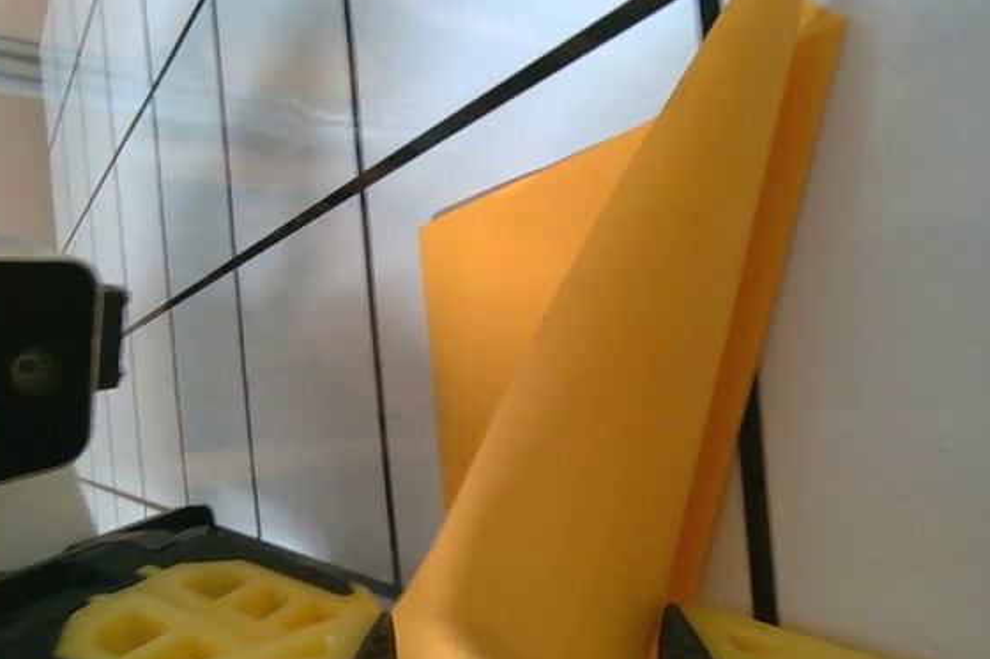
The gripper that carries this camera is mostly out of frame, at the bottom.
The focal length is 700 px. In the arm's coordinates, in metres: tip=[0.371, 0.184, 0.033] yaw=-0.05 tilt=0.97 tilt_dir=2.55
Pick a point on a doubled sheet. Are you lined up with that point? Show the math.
Doubled sheet: pixel (603, 400)
Where the gripper would land if lowered straight down: (529, 646)
Error right in the picture ≈ 0.012 m
Error up in the picture ≈ 0.033 m
Picture right, in the arm's axes = (cos(yaw), sin(yaw)) = (cos(-0.05), sin(-0.05)) = (0.999, -0.050)
Picture up, in the arm's axes = (-sin(yaw), cos(yaw)) = (0.050, 0.999)
Move = error right × picture right + error up × picture up = 0.012 × (0.999, -0.050) + 0.033 × (0.050, 0.999) = (0.014, 0.032) m
Target = tip + move = (0.371, 0.184) + (0.014, 0.032) = (0.385, 0.216) m
Distance to move = √(0.014² + 0.032²) = 0.035 m
Lined up (within 0.02 m)? 0.035 ≥ 0.02, so no
